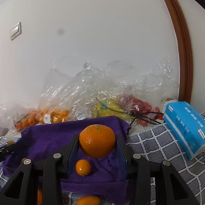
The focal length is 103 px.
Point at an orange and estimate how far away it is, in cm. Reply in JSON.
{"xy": [97, 140], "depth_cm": 9.8}
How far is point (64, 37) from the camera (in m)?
0.324
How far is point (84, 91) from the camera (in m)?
0.362
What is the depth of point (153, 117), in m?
0.284
